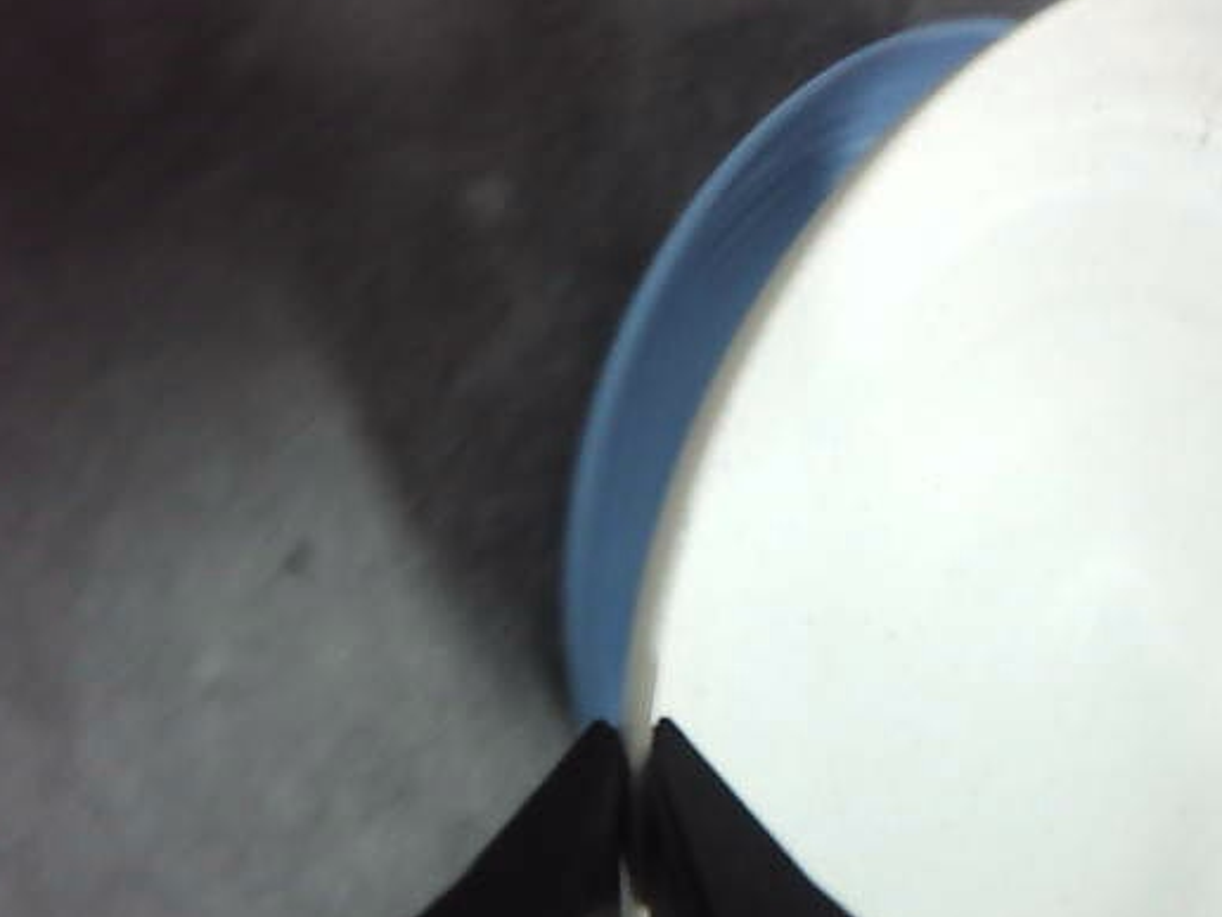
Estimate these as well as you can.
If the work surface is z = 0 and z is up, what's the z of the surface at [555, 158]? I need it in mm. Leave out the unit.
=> 0
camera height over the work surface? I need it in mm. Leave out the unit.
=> 185
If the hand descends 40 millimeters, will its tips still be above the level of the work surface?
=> yes
